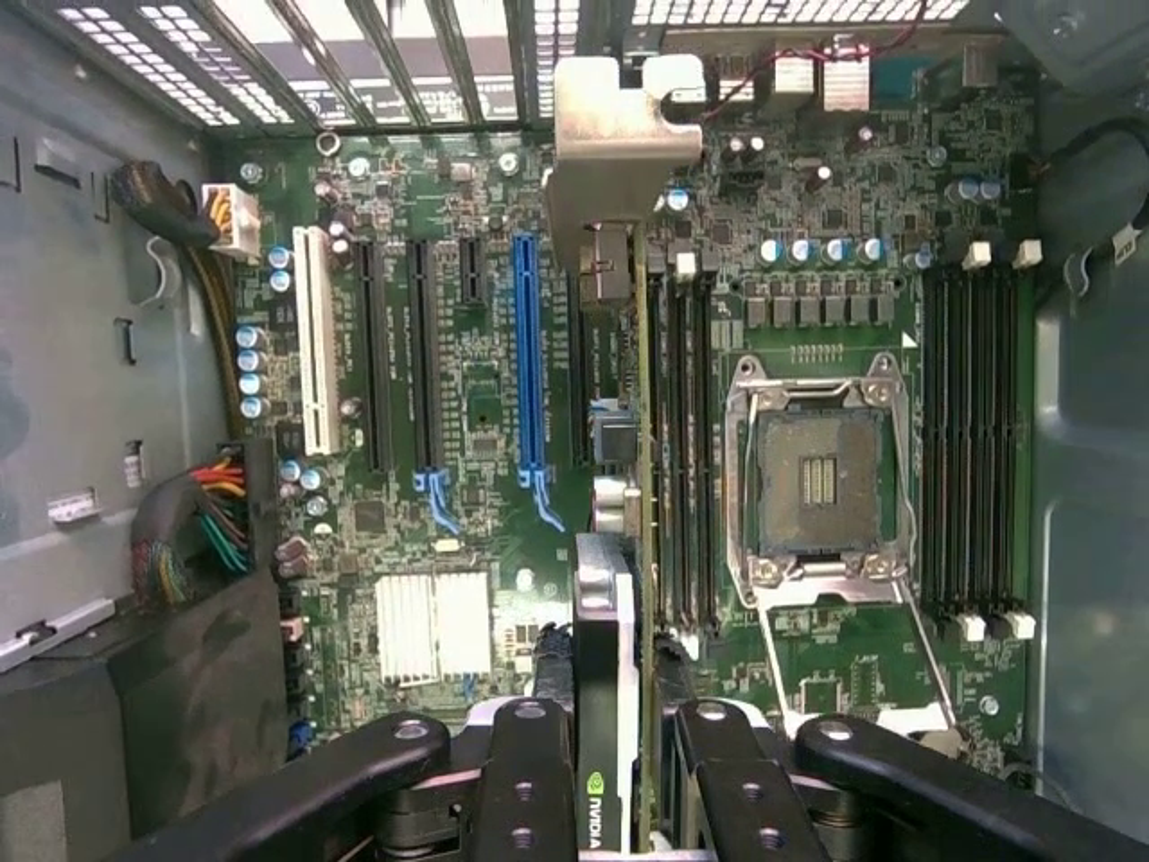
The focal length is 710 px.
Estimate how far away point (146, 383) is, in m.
0.231
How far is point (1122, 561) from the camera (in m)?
0.248
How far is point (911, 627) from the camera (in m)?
0.294
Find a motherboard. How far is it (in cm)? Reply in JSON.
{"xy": [440, 394], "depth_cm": 28.1}
